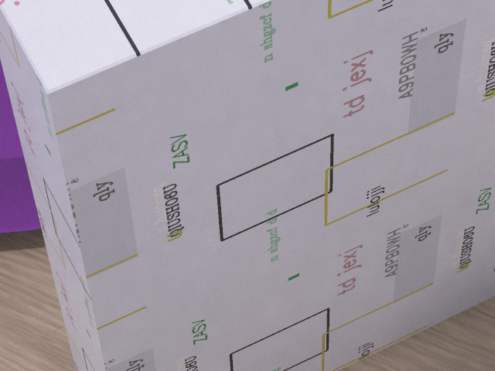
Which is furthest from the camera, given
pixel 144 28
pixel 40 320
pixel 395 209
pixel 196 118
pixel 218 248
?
pixel 40 320

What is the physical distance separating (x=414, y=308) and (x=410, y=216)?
89 mm

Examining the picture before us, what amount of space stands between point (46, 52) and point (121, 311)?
6.15 inches

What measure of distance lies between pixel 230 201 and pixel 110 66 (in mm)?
117

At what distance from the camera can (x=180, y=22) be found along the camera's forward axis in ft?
1.90

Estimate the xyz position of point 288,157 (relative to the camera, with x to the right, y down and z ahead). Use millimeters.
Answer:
(15, -10, 668)

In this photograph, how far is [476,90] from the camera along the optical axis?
696 mm

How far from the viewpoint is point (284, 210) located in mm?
699

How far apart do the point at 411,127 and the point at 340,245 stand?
0.07m

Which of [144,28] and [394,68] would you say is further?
[394,68]

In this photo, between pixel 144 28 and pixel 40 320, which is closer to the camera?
pixel 144 28

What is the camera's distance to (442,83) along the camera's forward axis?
680 mm

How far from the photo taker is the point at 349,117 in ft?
2.19

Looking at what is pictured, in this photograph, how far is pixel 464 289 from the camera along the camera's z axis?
0.84 m

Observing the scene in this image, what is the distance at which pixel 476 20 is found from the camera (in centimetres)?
65.5

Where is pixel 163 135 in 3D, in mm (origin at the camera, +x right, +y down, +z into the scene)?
(-29, -17, 617)

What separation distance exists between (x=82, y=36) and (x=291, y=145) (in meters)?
0.12

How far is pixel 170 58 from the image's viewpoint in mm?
583

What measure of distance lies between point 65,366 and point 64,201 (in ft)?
0.76

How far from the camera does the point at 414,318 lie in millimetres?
838

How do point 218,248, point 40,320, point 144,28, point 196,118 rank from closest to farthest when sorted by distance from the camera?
point 144,28 → point 196,118 → point 218,248 → point 40,320

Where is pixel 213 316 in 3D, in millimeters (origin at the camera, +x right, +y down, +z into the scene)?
(-14, 54, 740)
